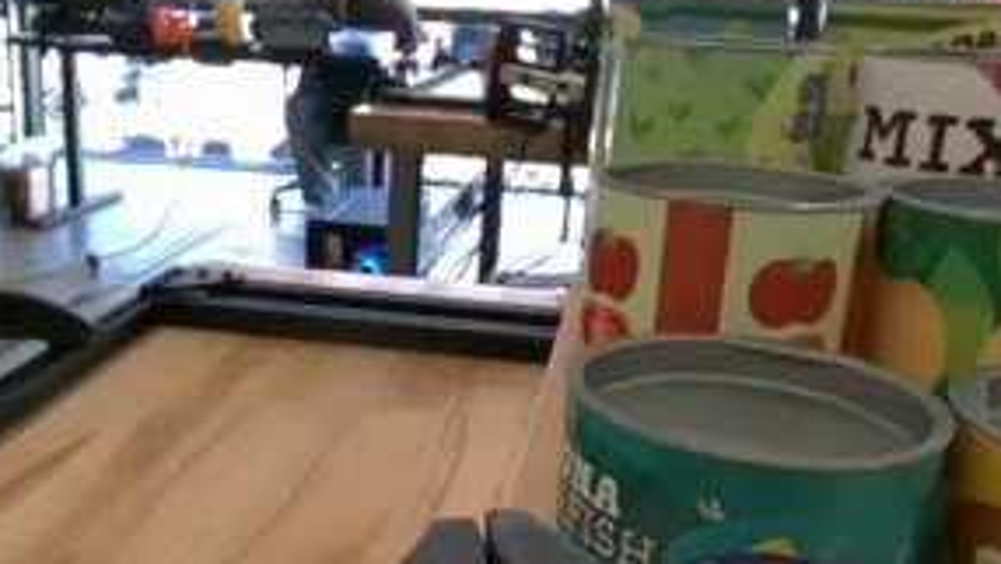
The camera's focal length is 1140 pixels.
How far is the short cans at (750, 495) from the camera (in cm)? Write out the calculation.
Real size ≈ 6.0 cm
Edges: (564, 454), (930, 535)
Size in the image = √((930 − 564)² + (535 − 454)²) = 375 px
Distance from the camera = focal length × real size ÷ size in the image = 1140 × 6.0 ÷ 375 = 18.2 cm
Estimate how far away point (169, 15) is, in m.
3.837
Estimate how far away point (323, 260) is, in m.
2.830
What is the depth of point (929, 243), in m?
0.241
